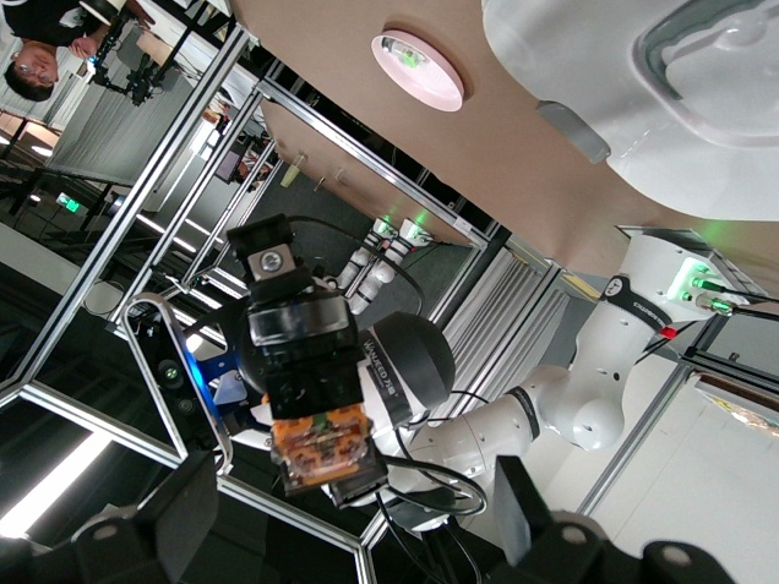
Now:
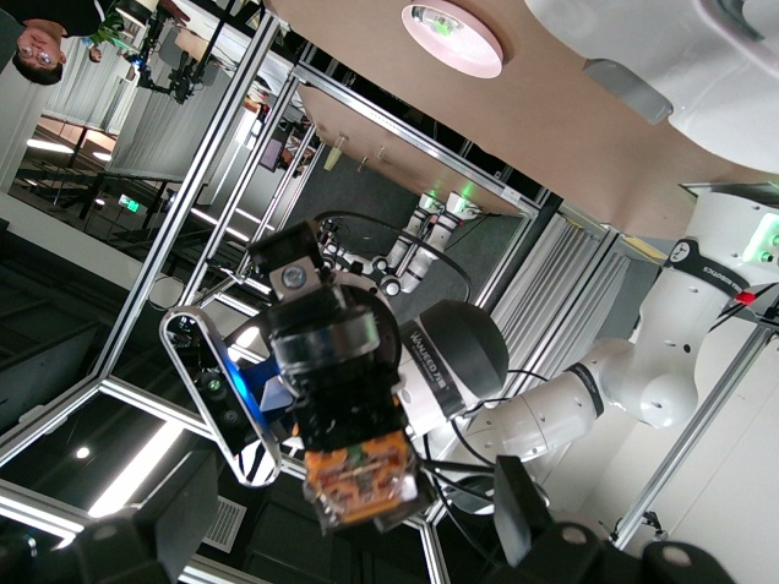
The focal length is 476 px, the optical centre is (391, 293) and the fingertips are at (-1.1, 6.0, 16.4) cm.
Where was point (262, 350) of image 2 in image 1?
[211, 351]
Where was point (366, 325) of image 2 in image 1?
[338, 305]
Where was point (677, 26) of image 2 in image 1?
[616, 80]
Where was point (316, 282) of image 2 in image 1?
[292, 267]
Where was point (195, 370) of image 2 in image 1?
[151, 358]
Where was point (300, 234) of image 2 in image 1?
[277, 225]
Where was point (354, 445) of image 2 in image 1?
[320, 413]
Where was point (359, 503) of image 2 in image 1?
[321, 468]
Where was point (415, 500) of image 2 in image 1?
[375, 468]
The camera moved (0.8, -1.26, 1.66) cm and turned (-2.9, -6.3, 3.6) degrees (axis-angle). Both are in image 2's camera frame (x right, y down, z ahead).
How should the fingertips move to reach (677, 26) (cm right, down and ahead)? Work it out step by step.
Match in image 1: (616, 80)
Lens distortion: small
With the camera's turn undone = (616, 80) rotated by (2.9, 6.3, -3.6) degrees = (675, 19)
Shift in y = 19 - 26 = -7 px, too small to triangulate
Depth by eye ≈ 23.8 cm
Right of the camera ≈ 14.5 cm
Down from the camera ≈ -13.6 cm
Offset = (right, down, depth) - fingertips = (14.5, -13.6, 23.8) - (-1.1, 6.0, 16.4) = (15.6, -19.6, 7.4) cm
Is that point where the fingertips would close? no
